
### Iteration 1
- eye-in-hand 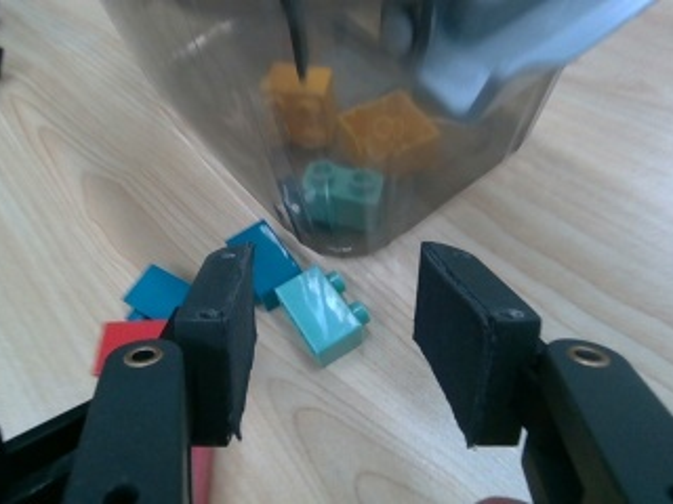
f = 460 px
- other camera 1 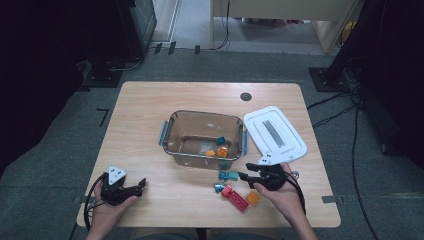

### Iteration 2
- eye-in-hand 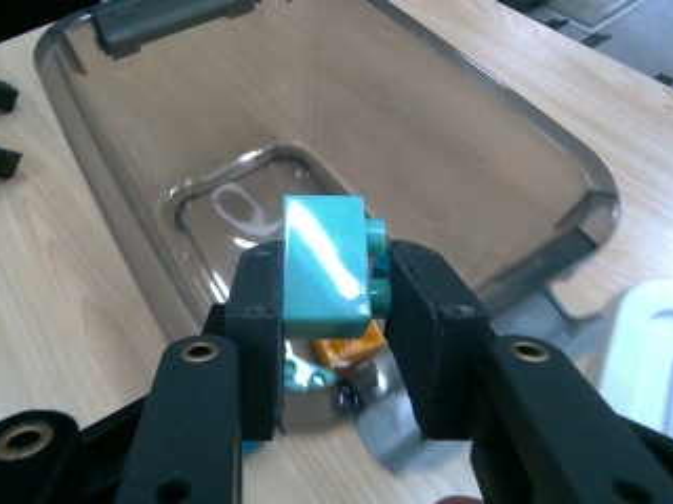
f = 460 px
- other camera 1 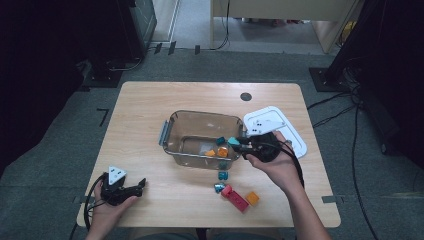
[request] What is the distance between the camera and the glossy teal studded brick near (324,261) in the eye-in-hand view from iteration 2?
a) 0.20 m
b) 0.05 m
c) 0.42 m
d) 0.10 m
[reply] d
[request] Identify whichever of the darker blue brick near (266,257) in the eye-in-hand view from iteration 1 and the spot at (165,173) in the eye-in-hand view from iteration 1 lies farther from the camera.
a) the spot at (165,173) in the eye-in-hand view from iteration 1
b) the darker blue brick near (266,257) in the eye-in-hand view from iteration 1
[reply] a
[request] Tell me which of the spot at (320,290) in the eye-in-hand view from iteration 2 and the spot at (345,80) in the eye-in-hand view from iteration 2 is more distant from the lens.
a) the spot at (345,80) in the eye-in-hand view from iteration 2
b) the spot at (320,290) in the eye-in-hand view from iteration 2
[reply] a
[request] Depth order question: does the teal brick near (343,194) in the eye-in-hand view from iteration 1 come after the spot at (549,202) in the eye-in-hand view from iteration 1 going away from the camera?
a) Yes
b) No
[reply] b
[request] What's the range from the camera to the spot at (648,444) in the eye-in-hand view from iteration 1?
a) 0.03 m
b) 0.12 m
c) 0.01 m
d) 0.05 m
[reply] d
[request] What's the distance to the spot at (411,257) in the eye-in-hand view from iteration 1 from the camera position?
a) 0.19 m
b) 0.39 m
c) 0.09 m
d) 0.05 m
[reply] a
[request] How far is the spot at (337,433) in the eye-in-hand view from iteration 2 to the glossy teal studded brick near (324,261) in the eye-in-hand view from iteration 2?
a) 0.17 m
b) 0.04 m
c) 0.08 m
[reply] a
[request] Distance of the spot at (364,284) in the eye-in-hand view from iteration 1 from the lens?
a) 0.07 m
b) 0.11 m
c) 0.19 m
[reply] c
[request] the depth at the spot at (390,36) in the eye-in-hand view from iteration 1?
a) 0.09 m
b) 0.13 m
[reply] a
